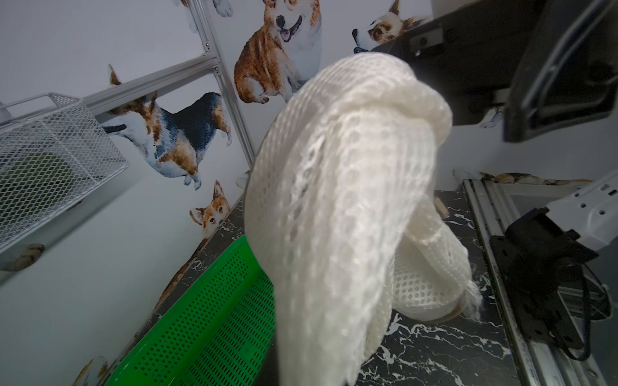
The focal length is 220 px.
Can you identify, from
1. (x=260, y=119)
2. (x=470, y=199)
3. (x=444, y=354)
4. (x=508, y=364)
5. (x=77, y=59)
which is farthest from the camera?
(x=260, y=119)

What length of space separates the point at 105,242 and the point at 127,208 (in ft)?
0.242

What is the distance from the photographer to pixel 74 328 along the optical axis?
0.407 m

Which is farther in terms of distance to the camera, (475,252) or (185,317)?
(475,252)

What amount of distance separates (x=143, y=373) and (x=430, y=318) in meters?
0.127

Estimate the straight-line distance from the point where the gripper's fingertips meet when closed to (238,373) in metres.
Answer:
0.414

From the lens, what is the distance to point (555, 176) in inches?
22.27

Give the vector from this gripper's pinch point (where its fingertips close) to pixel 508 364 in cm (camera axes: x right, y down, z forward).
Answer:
(32.3, 20.7, 24.2)

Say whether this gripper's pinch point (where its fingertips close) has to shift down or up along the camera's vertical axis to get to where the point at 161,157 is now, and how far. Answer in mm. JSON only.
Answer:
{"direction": "up", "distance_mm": 125}

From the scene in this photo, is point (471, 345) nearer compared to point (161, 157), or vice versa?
point (471, 345)

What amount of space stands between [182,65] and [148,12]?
0.115 m

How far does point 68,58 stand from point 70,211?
0.848 feet

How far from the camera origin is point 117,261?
467 mm

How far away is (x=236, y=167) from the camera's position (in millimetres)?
813

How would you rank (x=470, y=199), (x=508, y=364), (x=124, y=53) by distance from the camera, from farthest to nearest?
(x=470, y=199) → (x=124, y=53) → (x=508, y=364)

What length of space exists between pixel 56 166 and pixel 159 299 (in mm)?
404

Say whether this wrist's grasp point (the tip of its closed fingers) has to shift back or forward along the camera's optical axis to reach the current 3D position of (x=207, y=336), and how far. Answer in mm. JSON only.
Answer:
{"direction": "forward", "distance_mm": 351}

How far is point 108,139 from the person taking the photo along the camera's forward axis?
0.345 metres

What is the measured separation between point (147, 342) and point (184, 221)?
308mm

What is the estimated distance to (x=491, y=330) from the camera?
37.3cm

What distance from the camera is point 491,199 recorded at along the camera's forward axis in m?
0.580

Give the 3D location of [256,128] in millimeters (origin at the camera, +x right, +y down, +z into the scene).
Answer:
(-169, -207, 795)

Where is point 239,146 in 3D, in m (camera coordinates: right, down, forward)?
(-0.239, -0.150, 0.820)

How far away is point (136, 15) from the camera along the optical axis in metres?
0.481

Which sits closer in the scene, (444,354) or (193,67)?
(444,354)

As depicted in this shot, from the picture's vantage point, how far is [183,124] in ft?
1.982

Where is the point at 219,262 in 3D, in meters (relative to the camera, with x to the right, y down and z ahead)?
(-0.180, 0.151, 0.470)
